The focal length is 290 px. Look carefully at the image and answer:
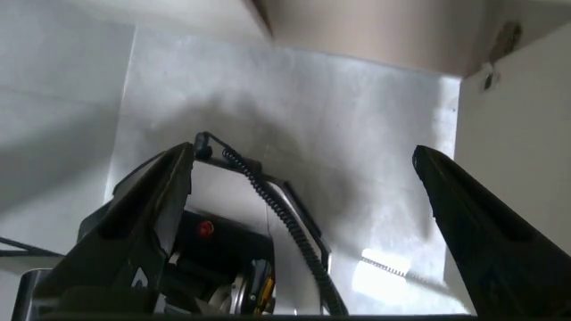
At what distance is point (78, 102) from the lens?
0.687m

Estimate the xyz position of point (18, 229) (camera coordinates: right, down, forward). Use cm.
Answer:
(-58.5, 15.4, 63.9)

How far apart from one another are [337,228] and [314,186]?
0.119 meters

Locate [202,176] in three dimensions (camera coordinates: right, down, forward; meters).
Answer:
(-0.151, 0.032, 0.547)

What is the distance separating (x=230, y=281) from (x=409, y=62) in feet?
1.744

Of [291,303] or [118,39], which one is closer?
[291,303]

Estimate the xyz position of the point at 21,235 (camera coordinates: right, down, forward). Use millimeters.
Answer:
(-588, 171, 651)

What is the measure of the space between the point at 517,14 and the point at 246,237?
21.98 inches

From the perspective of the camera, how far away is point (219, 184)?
1.751ft

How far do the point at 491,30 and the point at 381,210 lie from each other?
41.5cm

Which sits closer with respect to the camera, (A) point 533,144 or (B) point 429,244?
(A) point 533,144

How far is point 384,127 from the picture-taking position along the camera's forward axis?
681 millimetres

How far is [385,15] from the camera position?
52.6 centimetres

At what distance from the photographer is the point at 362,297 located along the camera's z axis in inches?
28.45

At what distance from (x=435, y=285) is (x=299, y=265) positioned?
40.1cm

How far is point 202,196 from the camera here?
545 mm

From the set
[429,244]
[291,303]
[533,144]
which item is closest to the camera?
[533,144]

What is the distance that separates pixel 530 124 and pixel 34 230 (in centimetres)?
95.6

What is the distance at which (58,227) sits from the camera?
2.403 feet

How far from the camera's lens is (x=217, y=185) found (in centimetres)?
53.6

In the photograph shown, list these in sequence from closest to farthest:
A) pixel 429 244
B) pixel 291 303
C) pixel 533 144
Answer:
pixel 533 144 → pixel 291 303 → pixel 429 244

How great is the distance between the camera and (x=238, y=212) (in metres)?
0.520

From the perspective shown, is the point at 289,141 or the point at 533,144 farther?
the point at 289,141
